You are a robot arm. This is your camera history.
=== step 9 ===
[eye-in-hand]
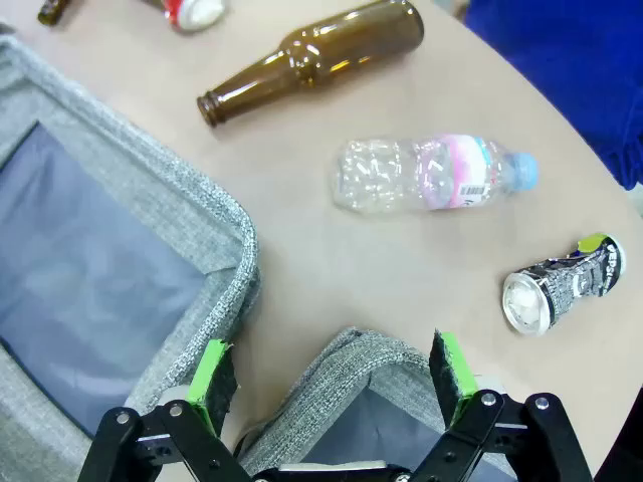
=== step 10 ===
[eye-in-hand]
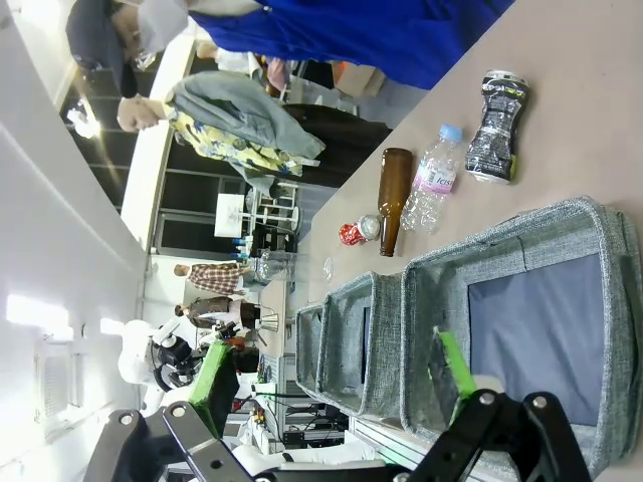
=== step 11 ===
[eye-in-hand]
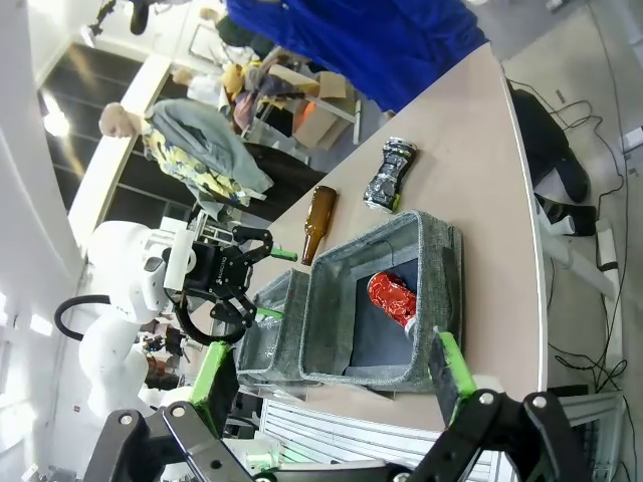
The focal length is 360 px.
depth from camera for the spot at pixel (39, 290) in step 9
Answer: 22.5 centimetres or so.
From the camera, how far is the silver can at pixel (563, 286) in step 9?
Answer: 23.9 centimetres from the camera.
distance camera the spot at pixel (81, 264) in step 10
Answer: It's roughly 302.2 centimetres from the lens.
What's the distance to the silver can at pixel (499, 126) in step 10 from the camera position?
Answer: That's 36.4 centimetres.
